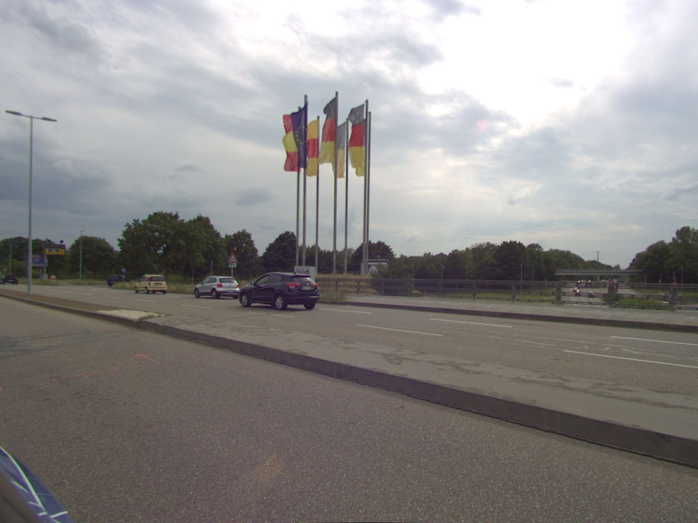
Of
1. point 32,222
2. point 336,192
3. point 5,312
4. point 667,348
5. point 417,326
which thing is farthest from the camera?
point 336,192

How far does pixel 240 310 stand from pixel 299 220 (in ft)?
113

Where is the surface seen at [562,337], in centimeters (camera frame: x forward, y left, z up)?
(975, -489, -169)

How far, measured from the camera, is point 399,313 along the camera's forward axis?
52.7 ft

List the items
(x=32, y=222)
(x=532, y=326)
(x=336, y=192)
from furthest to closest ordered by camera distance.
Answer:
1. (x=336, y=192)
2. (x=32, y=222)
3. (x=532, y=326)

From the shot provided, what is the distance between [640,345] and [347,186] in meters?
45.7

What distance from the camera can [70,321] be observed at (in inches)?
455

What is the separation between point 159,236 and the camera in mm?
72305

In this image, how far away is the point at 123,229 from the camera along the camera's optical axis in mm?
73431

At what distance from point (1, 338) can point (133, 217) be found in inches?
2864

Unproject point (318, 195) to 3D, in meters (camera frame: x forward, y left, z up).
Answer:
(52.35, 3.62, 7.70)

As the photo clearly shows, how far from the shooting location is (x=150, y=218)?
77.4m

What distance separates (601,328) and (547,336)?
11.7 feet

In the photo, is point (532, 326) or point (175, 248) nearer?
point (532, 326)

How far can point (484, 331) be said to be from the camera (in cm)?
1082

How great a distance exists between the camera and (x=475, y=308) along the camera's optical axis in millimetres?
17718

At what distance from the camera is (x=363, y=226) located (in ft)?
153

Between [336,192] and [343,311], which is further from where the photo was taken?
[336,192]

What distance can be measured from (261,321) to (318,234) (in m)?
41.1

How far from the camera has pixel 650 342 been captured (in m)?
9.13

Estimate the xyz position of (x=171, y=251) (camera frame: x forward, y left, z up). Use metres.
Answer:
(73.58, 29.27, 1.62)

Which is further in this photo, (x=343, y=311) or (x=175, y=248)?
(x=175, y=248)

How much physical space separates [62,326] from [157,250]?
222 ft
